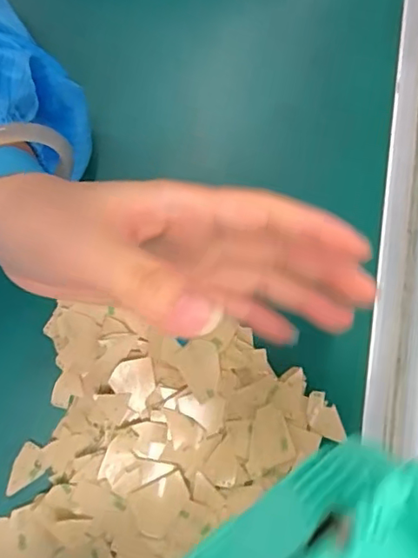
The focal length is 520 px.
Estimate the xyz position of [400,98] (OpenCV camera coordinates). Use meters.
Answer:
(0.129, -0.122, 0.321)

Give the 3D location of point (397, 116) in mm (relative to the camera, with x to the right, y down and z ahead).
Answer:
(126, -110, 322)

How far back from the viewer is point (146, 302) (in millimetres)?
175

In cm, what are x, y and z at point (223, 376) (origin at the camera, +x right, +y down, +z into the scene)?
(0.9, 4.8, 30.3)

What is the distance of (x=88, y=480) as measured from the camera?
302 millimetres

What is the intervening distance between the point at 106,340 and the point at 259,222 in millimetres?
143

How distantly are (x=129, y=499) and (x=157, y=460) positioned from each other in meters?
0.02

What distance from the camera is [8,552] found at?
31.2 cm

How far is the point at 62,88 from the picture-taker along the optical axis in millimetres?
269

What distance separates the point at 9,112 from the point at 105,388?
15.6 centimetres

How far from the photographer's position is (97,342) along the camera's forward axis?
12.17 inches

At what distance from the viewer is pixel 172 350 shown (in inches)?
11.95

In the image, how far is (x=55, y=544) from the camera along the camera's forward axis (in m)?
0.31

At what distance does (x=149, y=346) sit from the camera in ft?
1.00

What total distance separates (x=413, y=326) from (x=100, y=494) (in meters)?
0.19

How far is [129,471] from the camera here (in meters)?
0.30

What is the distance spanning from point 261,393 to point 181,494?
0.06 meters
